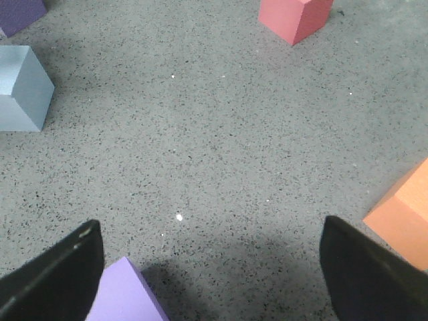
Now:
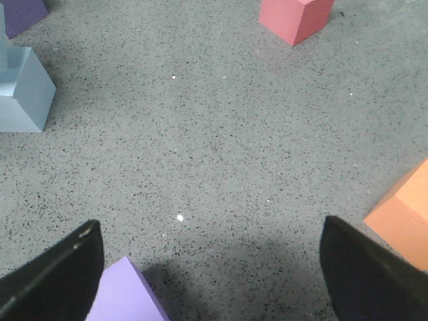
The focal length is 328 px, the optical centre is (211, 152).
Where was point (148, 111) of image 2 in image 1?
[147, 110]
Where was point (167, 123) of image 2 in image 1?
[166, 122]
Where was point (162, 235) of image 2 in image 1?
[162, 234]
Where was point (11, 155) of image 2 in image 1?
[10, 154]
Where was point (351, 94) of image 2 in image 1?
[350, 93]
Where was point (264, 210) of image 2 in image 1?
[263, 210]
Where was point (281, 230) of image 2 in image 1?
[281, 230]
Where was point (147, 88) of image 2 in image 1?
[146, 87]
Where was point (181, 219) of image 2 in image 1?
[180, 219]
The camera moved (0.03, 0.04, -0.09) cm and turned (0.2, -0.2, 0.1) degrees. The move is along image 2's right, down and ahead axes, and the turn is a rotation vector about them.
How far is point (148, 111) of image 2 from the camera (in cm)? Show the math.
In image 1: (147, 110)
Lens distortion: small
With the camera's turn undone = (147, 110) rotated by (-0.2, 0.2, -0.1) degrees = (148, 111)
Shift in x = 148 - 148 = 0 px, too small to triangulate
Depth: about 35.8 cm
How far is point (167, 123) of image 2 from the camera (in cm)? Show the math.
In image 1: (166, 122)
Lens distortion: small
With the camera's turn undone = (166, 122) rotated by (-0.2, 0.2, -0.1) degrees = (167, 123)
Shift in x = 167 - 167 = 0 px, too small to triangulate
Depth: about 35.0 cm
